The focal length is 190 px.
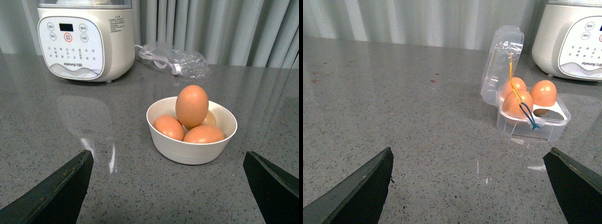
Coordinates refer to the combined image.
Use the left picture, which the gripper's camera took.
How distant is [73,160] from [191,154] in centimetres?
15.5

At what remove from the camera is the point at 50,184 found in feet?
0.235

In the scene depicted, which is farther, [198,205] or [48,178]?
[198,205]

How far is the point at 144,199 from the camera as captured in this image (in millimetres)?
194

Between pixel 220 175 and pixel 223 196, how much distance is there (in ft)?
0.097

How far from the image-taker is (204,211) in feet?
0.605

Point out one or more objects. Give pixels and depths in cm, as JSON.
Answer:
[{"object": "egg", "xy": [192, 106], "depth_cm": 22.8}, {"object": "white cooker", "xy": [83, 42], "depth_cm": 38.7}, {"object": "white bowl", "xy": [187, 150], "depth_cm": 21.1}]

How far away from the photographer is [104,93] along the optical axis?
1.387 ft

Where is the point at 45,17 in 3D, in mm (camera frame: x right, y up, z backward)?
(-214, 199, -378)

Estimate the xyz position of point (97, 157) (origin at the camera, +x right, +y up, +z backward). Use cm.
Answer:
(-6.9, -5.7, -24.7)

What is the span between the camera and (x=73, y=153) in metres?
0.252

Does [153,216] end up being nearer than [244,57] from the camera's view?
Yes

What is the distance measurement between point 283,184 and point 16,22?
0.884 m

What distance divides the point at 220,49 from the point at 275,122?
1.269 feet

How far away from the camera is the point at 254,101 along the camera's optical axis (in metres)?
0.408

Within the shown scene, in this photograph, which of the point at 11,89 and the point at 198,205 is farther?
the point at 11,89

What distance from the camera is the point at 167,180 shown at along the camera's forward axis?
0.711 feet

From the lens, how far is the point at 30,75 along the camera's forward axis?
1.711 feet
